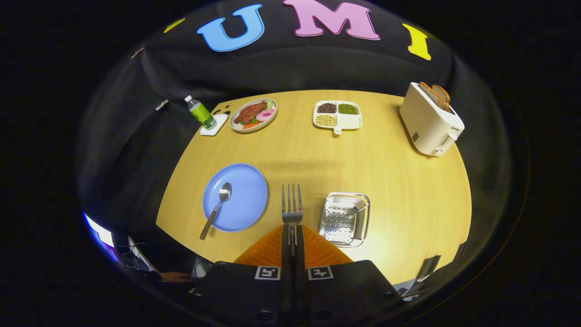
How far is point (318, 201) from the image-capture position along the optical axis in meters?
0.33

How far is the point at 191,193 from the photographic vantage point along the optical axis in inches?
16.80

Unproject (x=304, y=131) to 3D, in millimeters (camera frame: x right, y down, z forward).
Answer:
(33, -137, 457)

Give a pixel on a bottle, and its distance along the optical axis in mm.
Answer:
(200, 112), 496 mm

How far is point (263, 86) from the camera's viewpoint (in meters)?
0.64

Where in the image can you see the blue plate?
(245, 190)

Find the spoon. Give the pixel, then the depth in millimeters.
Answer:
[216,209], 348 millimeters

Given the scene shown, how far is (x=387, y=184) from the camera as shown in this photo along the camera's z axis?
12.32 inches

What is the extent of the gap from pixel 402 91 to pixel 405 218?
2.293 ft

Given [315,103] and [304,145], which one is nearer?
[304,145]

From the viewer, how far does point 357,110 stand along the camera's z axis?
1.484 ft

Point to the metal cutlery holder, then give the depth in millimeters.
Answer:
[345, 218], 284 millimeters

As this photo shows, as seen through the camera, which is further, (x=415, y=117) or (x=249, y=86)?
(x=249, y=86)

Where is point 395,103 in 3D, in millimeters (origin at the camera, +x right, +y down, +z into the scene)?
(422, -316, 451)

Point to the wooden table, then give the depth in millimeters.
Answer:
(408, 190), 289 millimeters

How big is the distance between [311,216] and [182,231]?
1.437ft

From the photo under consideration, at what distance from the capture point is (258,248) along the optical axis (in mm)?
94

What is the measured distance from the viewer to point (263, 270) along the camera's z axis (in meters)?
0.06

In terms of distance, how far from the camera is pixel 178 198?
43.2cm

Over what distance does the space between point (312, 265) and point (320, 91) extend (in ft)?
2.29

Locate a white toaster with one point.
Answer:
(431, 120)

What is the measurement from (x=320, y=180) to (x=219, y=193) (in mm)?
281
